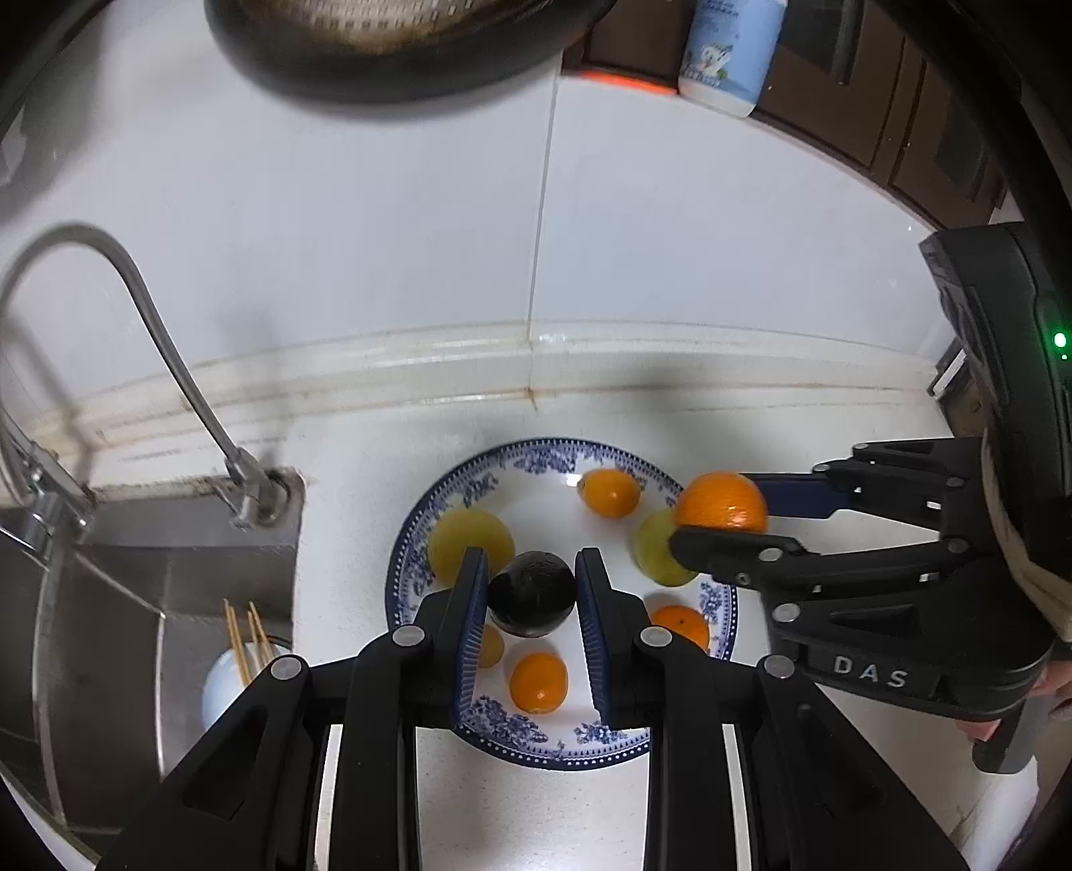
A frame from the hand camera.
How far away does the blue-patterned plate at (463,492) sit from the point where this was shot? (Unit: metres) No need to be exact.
That's 0.27 metres.

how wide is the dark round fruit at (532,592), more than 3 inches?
no

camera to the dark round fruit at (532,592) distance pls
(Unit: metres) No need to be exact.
It's about 0.12 metres away.

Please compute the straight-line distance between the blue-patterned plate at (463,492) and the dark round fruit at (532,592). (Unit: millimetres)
About 163 millimetres, straight-line.

